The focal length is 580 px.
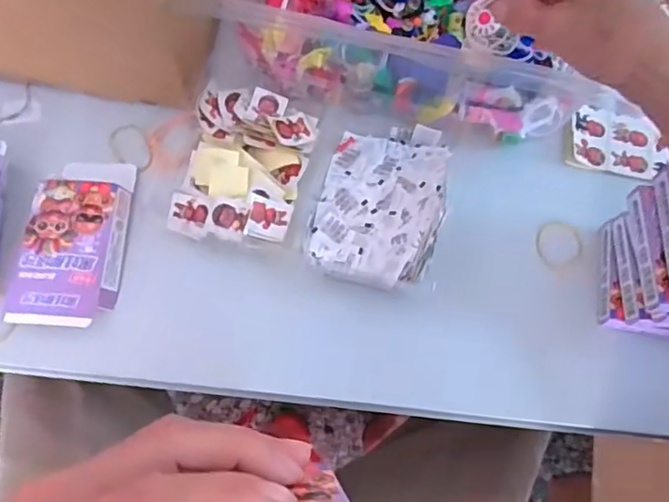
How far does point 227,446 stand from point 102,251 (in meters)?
0.31

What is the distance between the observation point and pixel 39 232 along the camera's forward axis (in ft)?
1.53

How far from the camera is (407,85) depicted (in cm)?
49.7

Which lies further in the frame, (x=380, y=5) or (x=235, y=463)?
(x=380, y=5)

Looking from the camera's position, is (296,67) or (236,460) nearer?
(236,460)

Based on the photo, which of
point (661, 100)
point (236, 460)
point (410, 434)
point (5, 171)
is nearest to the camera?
point (236, 460)

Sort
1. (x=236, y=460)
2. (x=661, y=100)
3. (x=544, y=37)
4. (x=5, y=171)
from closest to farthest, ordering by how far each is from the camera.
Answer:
(x=236, y=460)
(x=661, y=100)
(x=544, y=37)
(x=5, y=171)

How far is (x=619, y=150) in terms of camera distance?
0.54 meters

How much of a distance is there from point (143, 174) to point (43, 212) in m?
0.09

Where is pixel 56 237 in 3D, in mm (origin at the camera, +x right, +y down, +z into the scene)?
(-221, -11, 468)

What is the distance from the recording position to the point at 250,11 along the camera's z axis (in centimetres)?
48.8

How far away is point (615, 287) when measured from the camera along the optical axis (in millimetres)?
473

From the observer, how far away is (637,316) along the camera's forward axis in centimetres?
45.0

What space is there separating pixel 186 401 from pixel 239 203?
2.455 feet

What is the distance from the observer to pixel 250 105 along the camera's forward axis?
1.674 ft

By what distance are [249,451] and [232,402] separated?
94.9cm

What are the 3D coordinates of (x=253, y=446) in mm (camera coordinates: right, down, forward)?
(-29, 70, 210)

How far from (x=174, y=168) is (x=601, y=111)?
16.08 inches

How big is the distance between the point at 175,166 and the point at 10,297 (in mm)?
167

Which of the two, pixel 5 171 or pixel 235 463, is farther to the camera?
pixel 5 171

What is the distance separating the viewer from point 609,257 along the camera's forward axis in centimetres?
48.4

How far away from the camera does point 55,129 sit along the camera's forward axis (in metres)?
0.53

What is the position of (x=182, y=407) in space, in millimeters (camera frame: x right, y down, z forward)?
(-282, 291, 1087)
